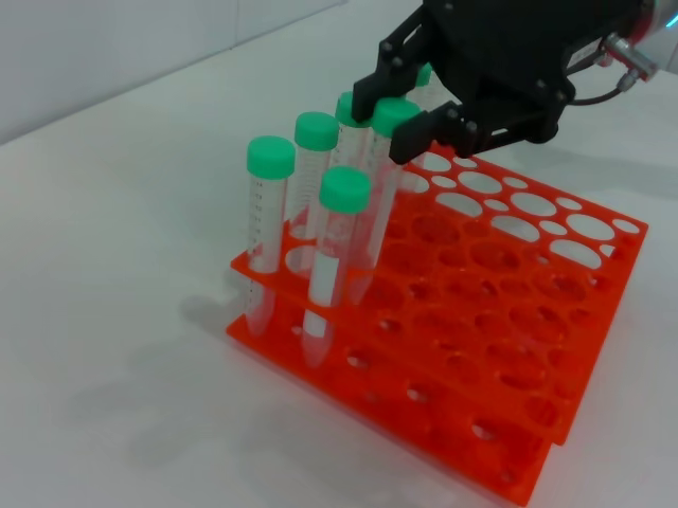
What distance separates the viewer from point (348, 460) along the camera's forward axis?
27.9 cm

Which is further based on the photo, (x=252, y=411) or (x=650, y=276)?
(x=650, y=276)

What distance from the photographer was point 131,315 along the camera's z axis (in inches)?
12.84

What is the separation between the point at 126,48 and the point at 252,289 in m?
0.32

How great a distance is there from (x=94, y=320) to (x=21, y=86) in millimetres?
218

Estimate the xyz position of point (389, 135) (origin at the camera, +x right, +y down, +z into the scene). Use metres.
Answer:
(0.026, -0.055, 0.291)

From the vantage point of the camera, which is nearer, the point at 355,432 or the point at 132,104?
the point at 355,432

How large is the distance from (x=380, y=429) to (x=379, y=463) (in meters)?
0.02

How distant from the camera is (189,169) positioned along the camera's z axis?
0.44m

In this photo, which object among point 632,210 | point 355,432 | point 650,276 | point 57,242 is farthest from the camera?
point 632,210

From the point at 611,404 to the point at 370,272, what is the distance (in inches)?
5.66

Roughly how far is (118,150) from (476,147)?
10.83 inches

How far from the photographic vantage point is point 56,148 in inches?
17.21

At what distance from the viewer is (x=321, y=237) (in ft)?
0.87

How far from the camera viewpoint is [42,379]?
0.29 metres

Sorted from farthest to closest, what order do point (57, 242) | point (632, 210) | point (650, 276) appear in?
point (632, 210)
point (650, 276)
point (57, 242)

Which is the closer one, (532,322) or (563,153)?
(532,322)

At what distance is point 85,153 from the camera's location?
0.44 metres

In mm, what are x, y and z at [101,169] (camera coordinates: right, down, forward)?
(-151, -57, 425)

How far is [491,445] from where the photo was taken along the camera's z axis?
0.949ft

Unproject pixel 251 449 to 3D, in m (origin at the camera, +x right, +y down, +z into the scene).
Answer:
(-0.034, 0.082, 0.276)

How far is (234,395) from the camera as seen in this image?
0.974 ft

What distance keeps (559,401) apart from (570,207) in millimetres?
189
